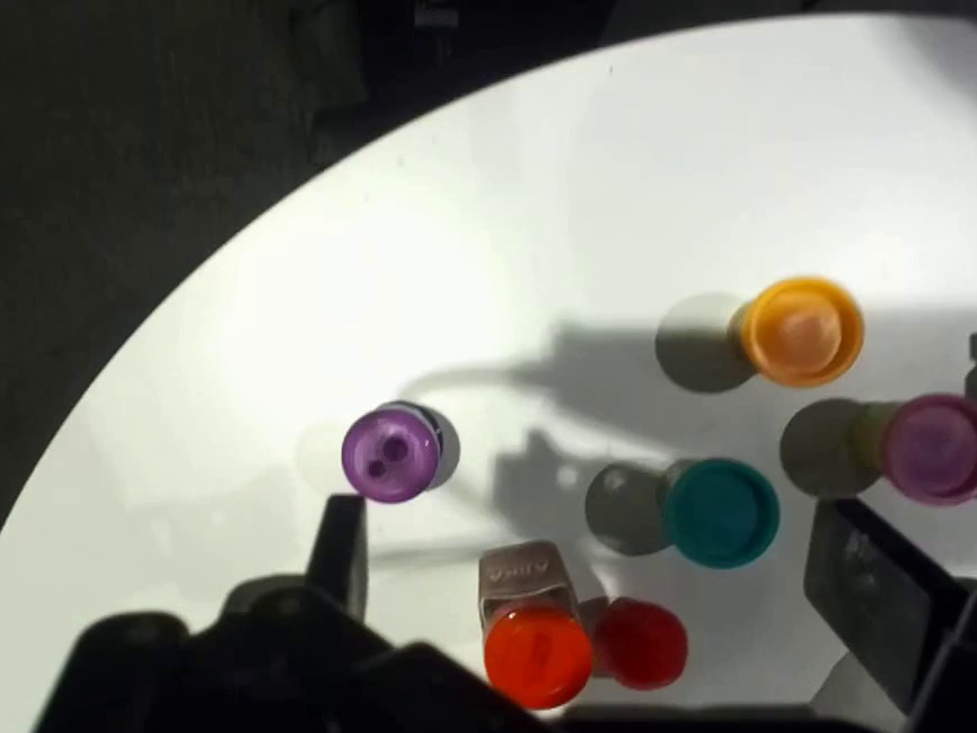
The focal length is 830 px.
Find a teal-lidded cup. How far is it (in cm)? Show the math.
Pixel: (715, 500)
Opposite edges: (660, 513), (780, 513)
Size in the image = 780 − 660 = 120 px
True size ≈ 5.2 cm
Depth = focal length × true size ÷ size in the image = 830 × 5.2 ÷ 120 = 36.0 cm
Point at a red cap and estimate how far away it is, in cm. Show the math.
Pixel: (640, 638)
Opposite edges: (627, 685), (654, 605)
Size in the image = √((654 − 627)² + (685 − 605)²) = 84 px
True size ≈ 4.1 cm
Depth = focal length × true size ÷ size in the image = 830 × 4.1 ÷ 84 = 40.5 cm
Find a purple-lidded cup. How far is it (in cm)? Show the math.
Pixel: (394, 435)
Opposite edges: (342, 452), (441, 452)
Size in the image = 441 − 342 = 99 px
True size ≈ 4.6 cm
Depth = focal length × true size ÷ size in the image = 830 × 4.6 ÷ 99 = 38.6 cm
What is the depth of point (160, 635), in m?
0.11
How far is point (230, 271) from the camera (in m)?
0.43
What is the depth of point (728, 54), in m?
0.41
